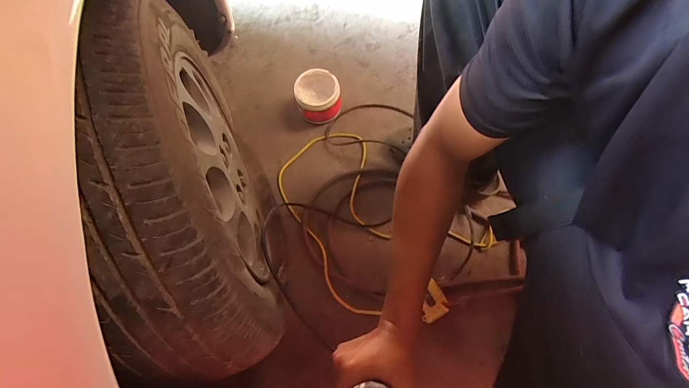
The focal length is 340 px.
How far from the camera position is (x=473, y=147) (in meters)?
0.375

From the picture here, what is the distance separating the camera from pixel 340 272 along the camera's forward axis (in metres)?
0.706

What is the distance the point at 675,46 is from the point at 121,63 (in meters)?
0.405

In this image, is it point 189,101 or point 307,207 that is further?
point 307,207

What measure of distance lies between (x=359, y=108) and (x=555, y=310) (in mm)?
624

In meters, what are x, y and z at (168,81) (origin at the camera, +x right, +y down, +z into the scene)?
(-0.181, -0.115, 0.353)

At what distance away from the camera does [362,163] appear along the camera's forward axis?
2.621ft

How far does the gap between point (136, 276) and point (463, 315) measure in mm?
577

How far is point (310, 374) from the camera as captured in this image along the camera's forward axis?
65.8 centimetres

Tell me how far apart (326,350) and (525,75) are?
58.3cm

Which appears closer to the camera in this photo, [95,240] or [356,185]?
[95,240]

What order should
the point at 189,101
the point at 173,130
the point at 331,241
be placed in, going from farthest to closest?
the point at 331,241
the point at 189,101
the point at 173,130

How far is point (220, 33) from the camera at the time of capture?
74.8cm

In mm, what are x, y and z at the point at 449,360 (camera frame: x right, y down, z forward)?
(197, 313, 646)

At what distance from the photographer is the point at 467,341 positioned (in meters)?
0.658

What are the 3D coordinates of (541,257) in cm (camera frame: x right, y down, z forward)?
(21.6, 7.0, 37.6)

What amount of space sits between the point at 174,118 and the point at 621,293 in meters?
0.453

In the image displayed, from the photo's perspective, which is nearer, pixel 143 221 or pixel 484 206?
pixel 143 221

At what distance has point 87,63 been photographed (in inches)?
11.98

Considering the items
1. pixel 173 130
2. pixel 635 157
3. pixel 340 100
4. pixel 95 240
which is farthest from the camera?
pixel 340 100

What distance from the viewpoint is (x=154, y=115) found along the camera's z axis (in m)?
0.315

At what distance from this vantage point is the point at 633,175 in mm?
245

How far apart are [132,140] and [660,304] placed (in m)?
0.456
